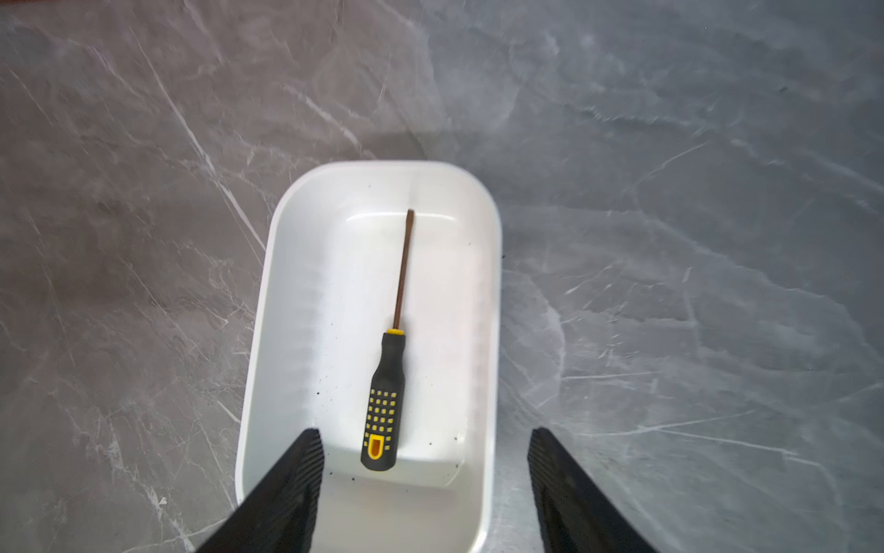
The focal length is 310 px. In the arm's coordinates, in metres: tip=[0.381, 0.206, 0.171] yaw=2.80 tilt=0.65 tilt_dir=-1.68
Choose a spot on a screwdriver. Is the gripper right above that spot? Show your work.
Screwdriver: pixel (388, 381)
Going straight down, the gripper lands at: (463, 370)
Error right in the image ≈ -0.056 m
Error up in the image ≈ -0.006 m
Image right, in the arm's axes = (cos(yaw), sin(yaw)) = (cos(2.80), sin(2.80)) = (-0.942, 0.335)
Image up, in the arm's axes = (-sin(yaw), cos(yaw)) = (-0.335, -0.942)
Move = error right × image right + error up × image up = -0.056 × (-0.942, 0.335) + (-0.006) × (-0.335, -0.942) = (0.055, -0.013) m
Target = tip + move = (0.381, 0.206) + (0.055, -0.013) = (0.436, 0.193) m
Distance to move = √(0.055² + (-0.013)²) = 0.057 m
Lined up (within 0.02 m)? 0.057 ≥ 0.02, so no
